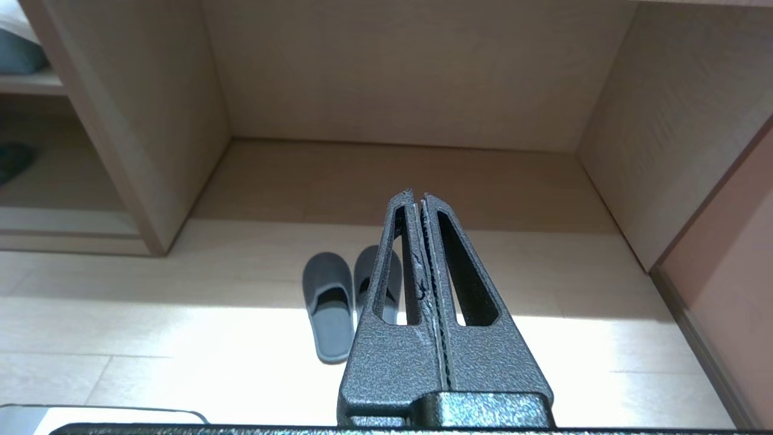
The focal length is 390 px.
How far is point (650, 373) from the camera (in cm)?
76.6
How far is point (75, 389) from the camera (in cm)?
70.0
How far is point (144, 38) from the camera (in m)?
0.79
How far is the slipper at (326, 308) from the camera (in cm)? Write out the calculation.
Physical size ≈ 9.5 cm
Endpoints: (307, 310), (352, 306)
Size in pixels = √((352 − 307)² + (310 − 306)²) = 45 px
Distance from the camera = focal length × physical size ÷ size in pixels = 390 × 9.5 ÷ 45 = 82.3 cm
